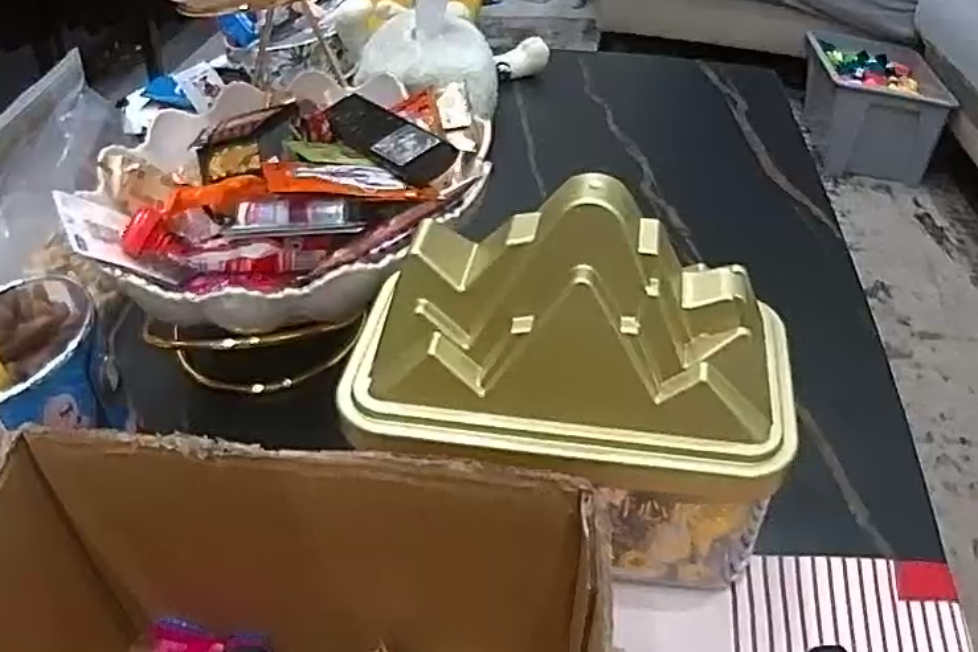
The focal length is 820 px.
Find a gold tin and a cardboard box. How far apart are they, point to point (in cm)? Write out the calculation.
Gold tin: pixel (559, 340), depth ≈ 33.6 cm
Cardboard box: pixel (470, 568), depth ≈ 31.0 cm
Gap in the image plane ≈ 9.6 cm
Depth gap = 33.6 - 31.0 = 2.6 cm
Distance = sqrt(gap in the image plane^2 + depth gap^2) = sqrt(9.6^2 + 2.6^2) = 9.9 cm
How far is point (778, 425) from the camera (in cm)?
35.5
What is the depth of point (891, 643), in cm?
39.7
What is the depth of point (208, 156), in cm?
54.2
